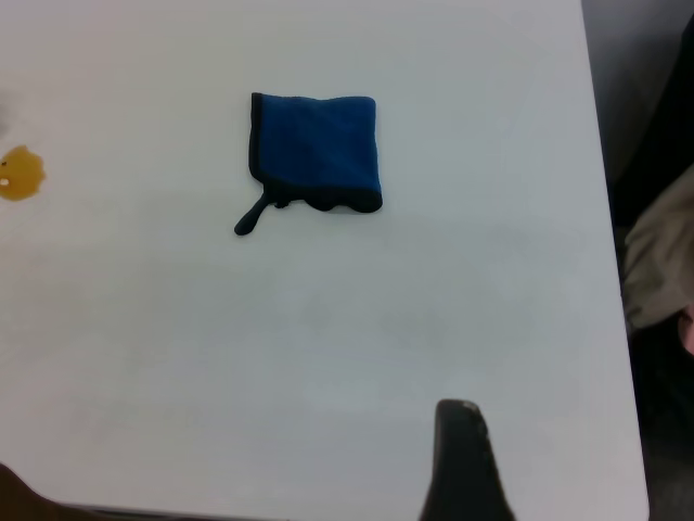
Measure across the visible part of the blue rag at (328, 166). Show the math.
Physical size: about 11.0 cm
Edge pixels: (249, 164), (376, 168)
Size in pixels = sqrt((376 - 249)^2 + (168 - 164)^2) = 127 px
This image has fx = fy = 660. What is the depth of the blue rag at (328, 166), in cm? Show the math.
Distance from the camera = focal length * physical size / size in pixels = 660 * 11.0 / 127 = 57.2 cm
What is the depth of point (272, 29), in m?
0.646
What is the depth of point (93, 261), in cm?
52.9
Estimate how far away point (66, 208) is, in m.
0.548
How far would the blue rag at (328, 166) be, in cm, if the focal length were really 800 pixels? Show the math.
Distance from the camera = focal length * physical size / size in pixels = 800 * 11.0 / 127 = 69.3 cm
